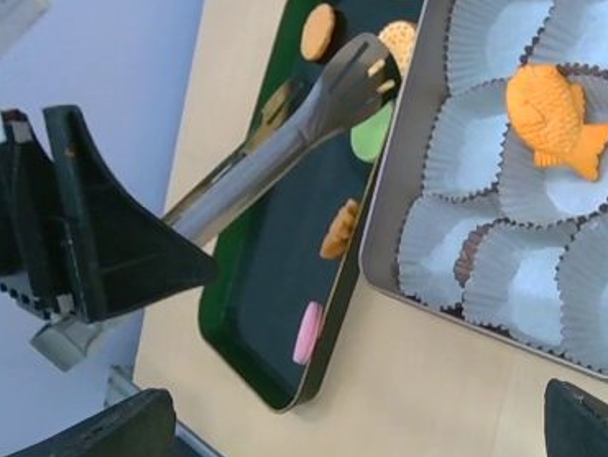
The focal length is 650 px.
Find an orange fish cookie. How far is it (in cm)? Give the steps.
Location: (543, 99)
Edges: (515, 76), (597, 170)
Size in pixels = √((597 - 515)² + (170 - 76)²) = 125 px
Actual size ≈ 5.9 cm
Depth = focal length × actual size / size in pixels = 650 × 5.9 / 125 = 30.7 cm
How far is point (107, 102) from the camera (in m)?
0.698
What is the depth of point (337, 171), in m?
0.478
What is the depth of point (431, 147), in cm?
37.0
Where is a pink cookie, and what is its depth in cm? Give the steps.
Location: (313, 316)
Edges: (301, 364), (316, 302)
Size in pixels = √((316 - 301)² + (364 - 302)²) = 64 px
Actual size ≈ 4.4 cm
Depth = focal length × actual size / size in pixels = 650 × 4.4 / 64 = 44.7 cm
